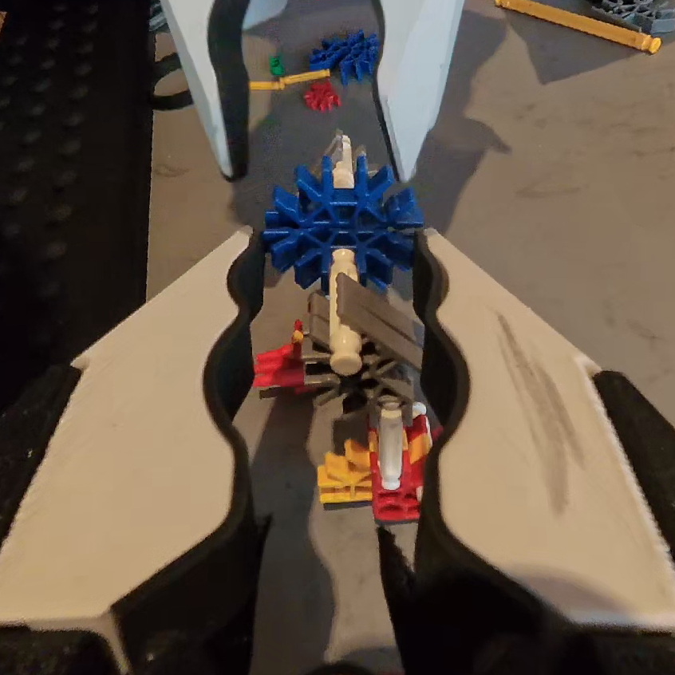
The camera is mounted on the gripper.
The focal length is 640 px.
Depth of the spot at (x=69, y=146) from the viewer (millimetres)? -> 282
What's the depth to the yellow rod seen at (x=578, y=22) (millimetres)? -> 285
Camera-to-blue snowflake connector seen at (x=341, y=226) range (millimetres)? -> 146
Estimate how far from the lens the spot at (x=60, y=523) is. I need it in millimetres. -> 72
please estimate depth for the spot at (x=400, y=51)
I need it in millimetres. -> 147
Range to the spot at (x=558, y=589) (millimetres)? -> 67
